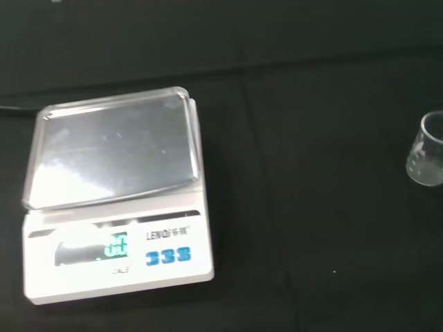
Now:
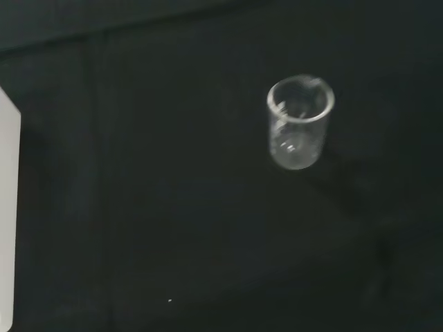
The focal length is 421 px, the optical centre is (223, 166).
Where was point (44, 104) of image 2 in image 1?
[216, 120]
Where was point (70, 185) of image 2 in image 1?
[245, 181]
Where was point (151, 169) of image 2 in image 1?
[308, 176]
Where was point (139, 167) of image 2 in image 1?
[299, 173]
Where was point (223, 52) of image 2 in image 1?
[358, 91]
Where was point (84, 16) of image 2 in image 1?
[238, 55]
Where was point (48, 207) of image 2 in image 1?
[231, 196]
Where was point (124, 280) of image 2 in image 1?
[299, 255]
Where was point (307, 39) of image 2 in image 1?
[429, 86]
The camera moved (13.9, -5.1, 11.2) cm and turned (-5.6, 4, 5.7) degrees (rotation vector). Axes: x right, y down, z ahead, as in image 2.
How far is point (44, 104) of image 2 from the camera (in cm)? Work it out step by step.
Match in image 1: (216, 120)
Lens distortion: small
Corrected for the turn = (216, 120) rotated by (5.6, -4, -5.7) degrees = (179, 80)
Shift in x = 179 − 44 = 135 px
Pixels from centre = 179 − 223 = -44 px
Depth = (focal length × move right − pixels from centre × move ahead) ÷ shift = (421 × 13.9 − (-44) × 11.2) ÷ 135 = (5851.9 − (-492.8)) ÷ 135 = 6344.7 ÷ 135 = 47.0 cm
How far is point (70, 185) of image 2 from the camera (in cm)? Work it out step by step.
Match in image 1: (245, 181)
Lens distortion: small
Corrected for the turn = (245, 181) rotated by (5.6, -4, -5.7) degrees = (215, 139)
Shift in x = 215 − 70 = 145 px
Pixels from centre = 215 − 223 = -8 px
Depth = (focal length × move right − pixels from centre × move ahead) ÷ shift = (421 × 13.9 − (-8) × 11.2) ÷ 145 = (5851.9 − (-89.6)) ÷ 145 = 5941.5 ÷ 145 = 41.0 cm
